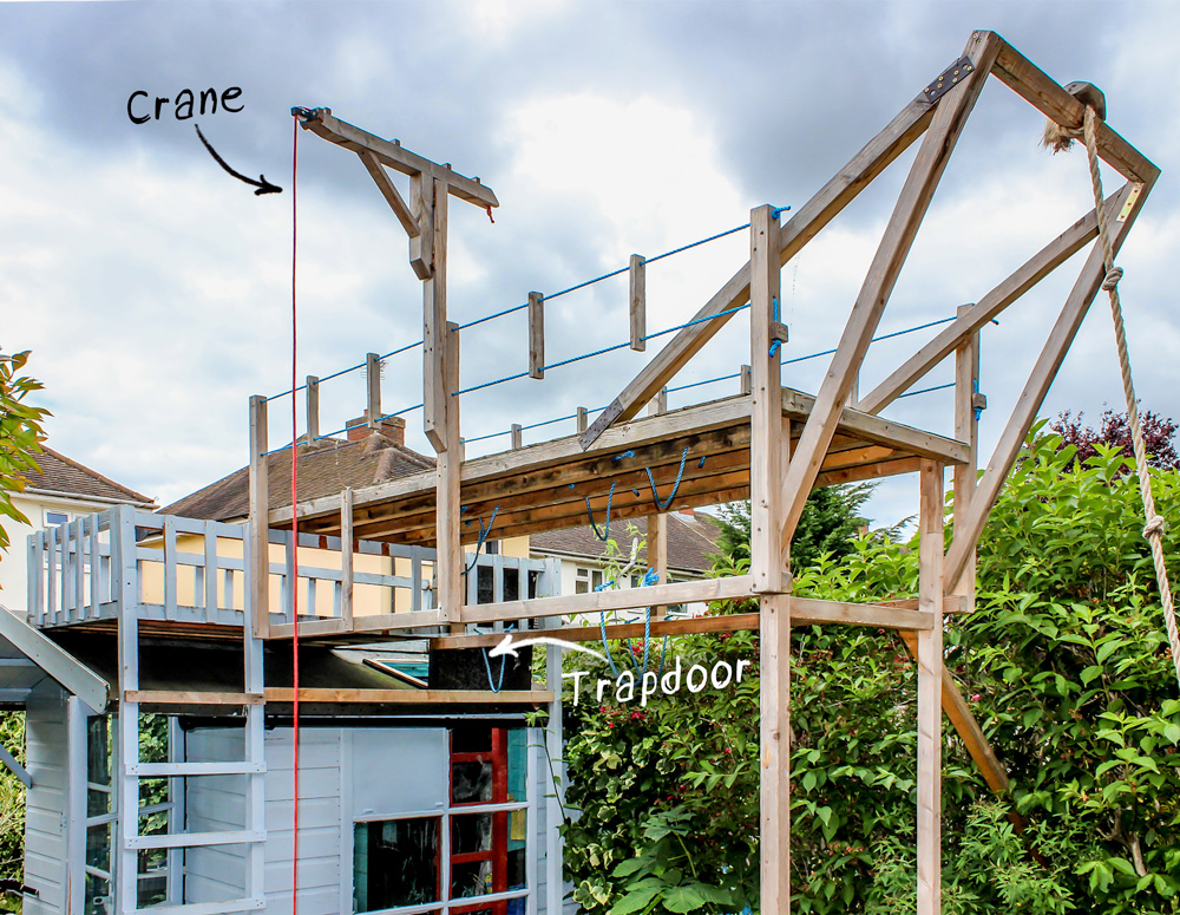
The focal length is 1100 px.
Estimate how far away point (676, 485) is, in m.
5.344
